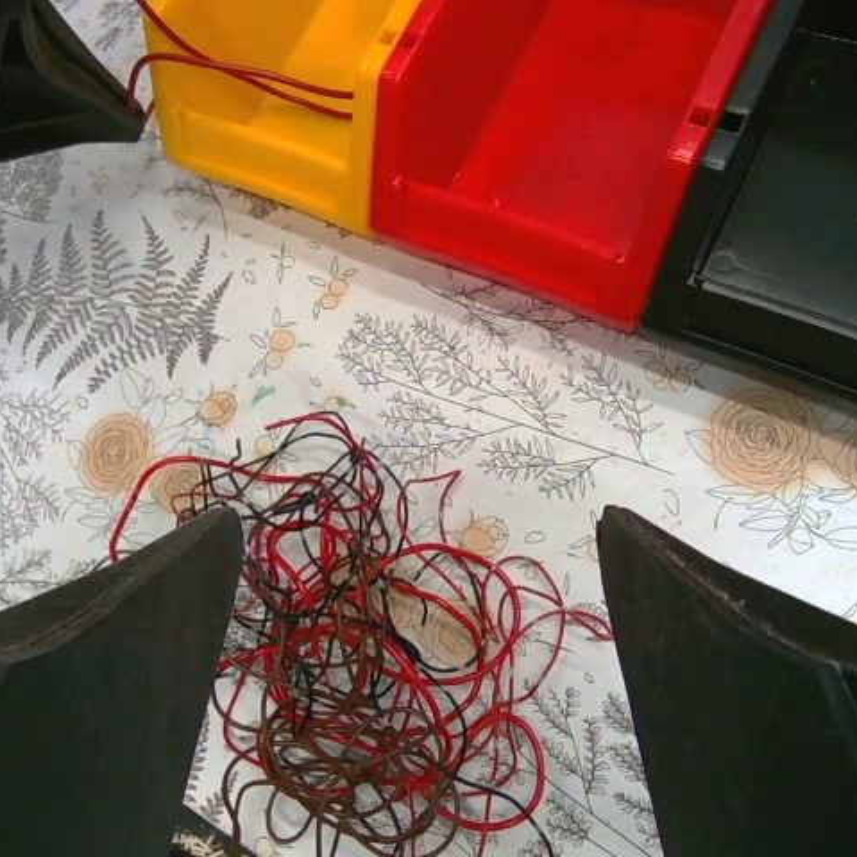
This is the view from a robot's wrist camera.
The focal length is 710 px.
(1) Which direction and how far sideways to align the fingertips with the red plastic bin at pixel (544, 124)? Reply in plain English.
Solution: Estimate: 57 mm to the right.
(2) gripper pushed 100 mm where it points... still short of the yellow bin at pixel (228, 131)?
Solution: yes
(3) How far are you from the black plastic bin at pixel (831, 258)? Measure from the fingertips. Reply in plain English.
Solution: Estimated at 230 mm.
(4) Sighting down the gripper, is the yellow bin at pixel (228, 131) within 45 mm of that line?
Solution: no
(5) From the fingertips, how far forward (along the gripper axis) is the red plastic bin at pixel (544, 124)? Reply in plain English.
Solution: About 242 mm.
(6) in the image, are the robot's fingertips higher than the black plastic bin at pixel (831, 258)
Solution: No.
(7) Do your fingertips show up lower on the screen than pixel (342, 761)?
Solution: No.
